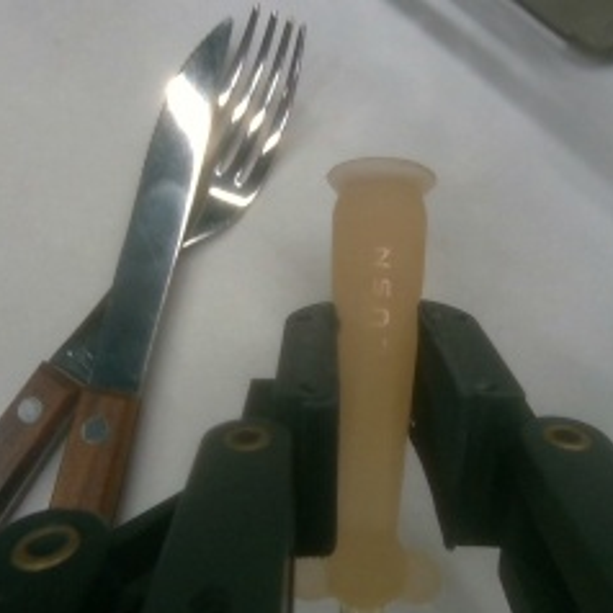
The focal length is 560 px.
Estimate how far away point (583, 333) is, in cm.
13.5
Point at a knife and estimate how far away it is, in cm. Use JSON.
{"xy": [83, 390], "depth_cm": 13.2}
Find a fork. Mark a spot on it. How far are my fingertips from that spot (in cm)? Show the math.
Where the fingertips would meet: at (370, 352), depth ≈ 11.2 cm
Fork: at (256, 96), depth ≈ 15.5 cm
Forward = object depth - fingertip depth = 15.5 - 11.2 = 4.3 cm
Right of the fingertips ≈ -2.8 cm
Down from the fingertips ≈ -6.8 cm
Straight-line distance = √(forward² + right² + down²) = √(4.3² + (-2.8)² + (-6.8)²) = 8.5 cm
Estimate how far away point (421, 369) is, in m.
0.089
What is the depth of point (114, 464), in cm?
12.7
